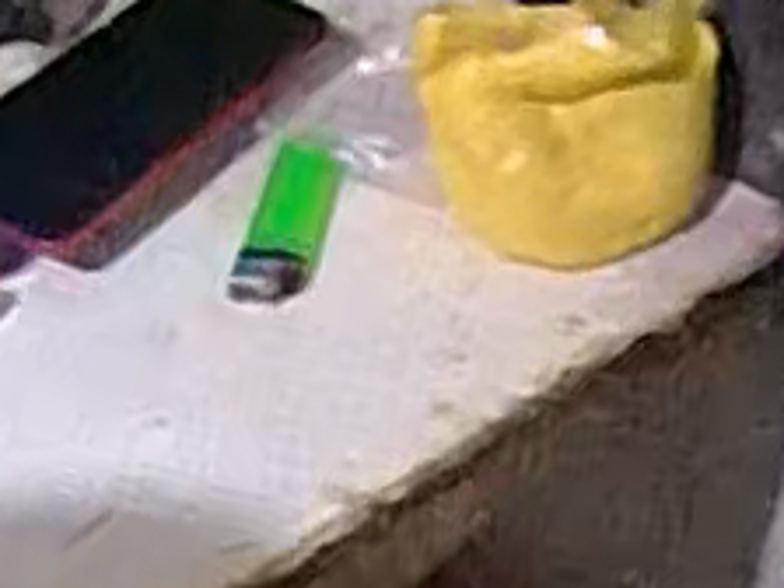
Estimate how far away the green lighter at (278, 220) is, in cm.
70.5
